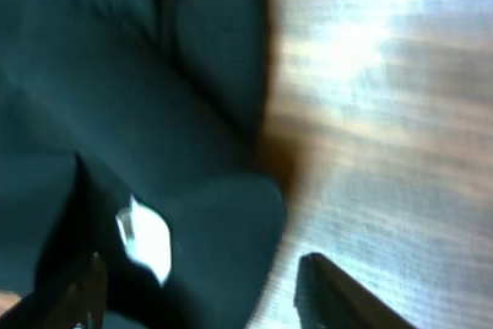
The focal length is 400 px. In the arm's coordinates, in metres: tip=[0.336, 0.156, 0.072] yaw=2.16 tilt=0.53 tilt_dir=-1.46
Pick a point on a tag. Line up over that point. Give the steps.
Tag: pixel (145, 237)
Where the gripper would land: (281, 188)
Error right in the picture ≈ -0.059 m
Error up in the picture ≈ -0.031 m
Picture right, in the arm's axes = (cos(yaw), sin(yaw)) = (cos(2.16), sin(2.16)) = (-0.556, 0.831)
Picture up, in the arm's axes = (-sin(yaw), cos(yaw)) = (-0.831, -0.556)
Move = error right × picture right + error up × picture up = -0.059 × (-0.556, 0.831) + (-0.031) × (-0.831, -0.556) = (0.059, -0.032) m
Goal = tip + move = (0.336, 0.156) + (0.059, -0.032) = (0.395, 0.124) m
Distance to move = √(0.059² + (-0.032)²) = 0.067 m
Lined up to begin with (within 0.02 m)? 0.067 ≥ 0.02, so no
